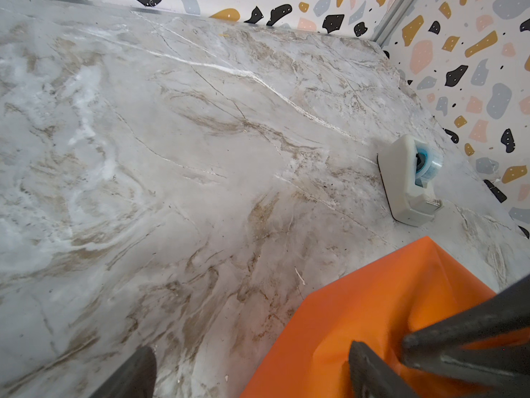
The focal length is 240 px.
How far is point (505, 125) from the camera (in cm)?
48.3
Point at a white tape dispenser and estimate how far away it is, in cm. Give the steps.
Pixel: (409, 163)
Opposite edges: (403, 135), (425, 222)
Size in the image = sqrt((425 - 403)^2 + (222 - 135)^2) = 90 px
Real size ≈ 11.9 cm
Depth = focal length * real size / size in the image = 240 * 11.9 / 90 = 31.7 cm
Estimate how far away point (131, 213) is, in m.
0.215
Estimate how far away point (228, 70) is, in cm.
34.8
